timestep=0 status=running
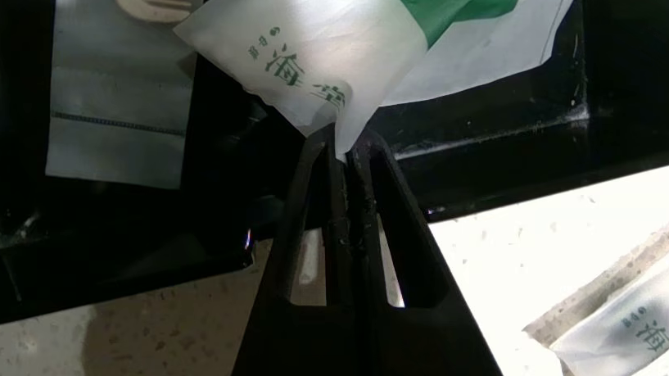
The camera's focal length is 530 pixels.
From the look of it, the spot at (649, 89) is 15.6 centimetres from the camera.
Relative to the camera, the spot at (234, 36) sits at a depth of 12.0 centimetres.
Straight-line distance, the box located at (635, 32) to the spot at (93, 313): 18.7 centimetres.
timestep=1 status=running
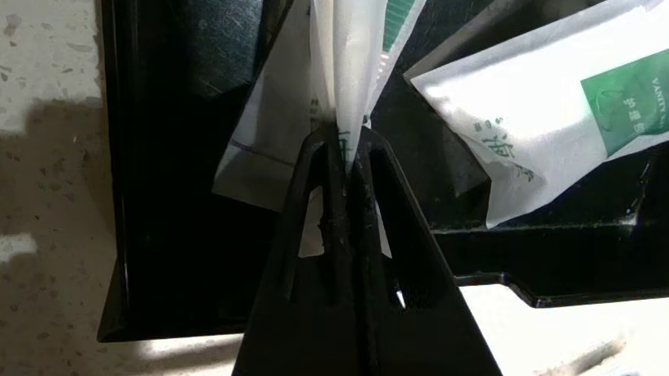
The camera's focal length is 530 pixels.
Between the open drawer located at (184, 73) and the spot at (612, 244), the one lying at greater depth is the spot at (612, 244).
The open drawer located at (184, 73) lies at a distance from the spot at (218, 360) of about 11.1 centimetres.
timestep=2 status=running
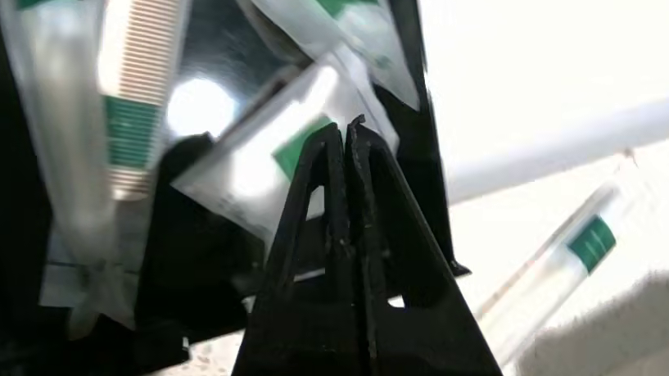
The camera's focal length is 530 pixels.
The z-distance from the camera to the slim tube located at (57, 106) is 20.4 centimetres.
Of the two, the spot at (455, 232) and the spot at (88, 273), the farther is the spot at (455, 232).
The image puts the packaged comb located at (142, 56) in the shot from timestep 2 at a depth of 22.3 centimetres.
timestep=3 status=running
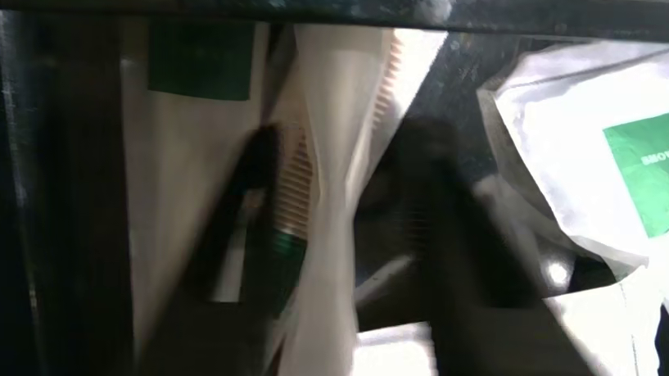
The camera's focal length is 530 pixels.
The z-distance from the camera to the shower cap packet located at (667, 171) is 13.0 centimetres.
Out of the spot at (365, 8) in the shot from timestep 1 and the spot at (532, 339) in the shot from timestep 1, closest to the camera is the spot at (365, 8) in the shot from timestep 1.
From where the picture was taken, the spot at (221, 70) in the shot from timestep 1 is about 16.1 centimetres away.
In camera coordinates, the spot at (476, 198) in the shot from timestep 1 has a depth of 20.3 centimetres.
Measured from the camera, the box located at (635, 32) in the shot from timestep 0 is 15.5 centimetres away.
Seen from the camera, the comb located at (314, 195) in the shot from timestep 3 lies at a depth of 13.9 centimetres.
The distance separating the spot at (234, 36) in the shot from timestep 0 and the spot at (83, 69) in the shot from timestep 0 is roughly 5.5 centimetres.
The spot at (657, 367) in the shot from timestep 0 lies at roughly 21.9 centimetres from the camera.
